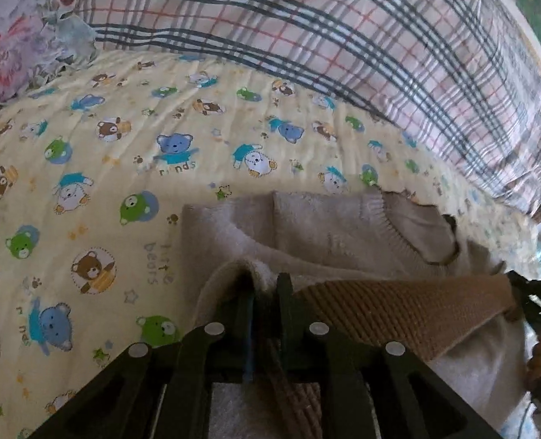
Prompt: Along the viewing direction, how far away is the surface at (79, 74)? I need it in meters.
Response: 0.193 m.

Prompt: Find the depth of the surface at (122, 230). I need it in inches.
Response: 5.6 in.

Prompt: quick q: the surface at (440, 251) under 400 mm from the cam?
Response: Yep.

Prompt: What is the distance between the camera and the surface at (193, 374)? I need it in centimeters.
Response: 5.6 cm.

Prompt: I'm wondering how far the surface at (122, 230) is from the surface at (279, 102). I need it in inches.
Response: 8.2 in.

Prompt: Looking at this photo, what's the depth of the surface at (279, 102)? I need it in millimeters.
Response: 255 mm.

